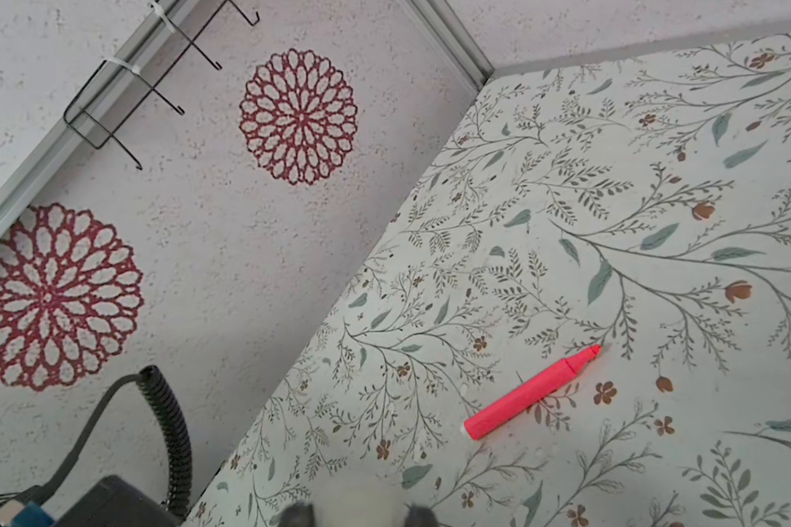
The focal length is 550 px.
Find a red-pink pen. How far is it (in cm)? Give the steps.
Location: (558, 374)
Edge pixels: (467, 433), (601, 347)
Size in pixels = sqrt((601 - 467)^2 + (433 - 347)^2) = 159 px
Physical size ≈ 11.8 cm
Distance from the camera = focal length * physical size / size in pixels = 550 * 11.8 / 159 = 40.8 cm
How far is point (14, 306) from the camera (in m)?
0.628
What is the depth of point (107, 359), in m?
0.680
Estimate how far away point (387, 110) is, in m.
0.808
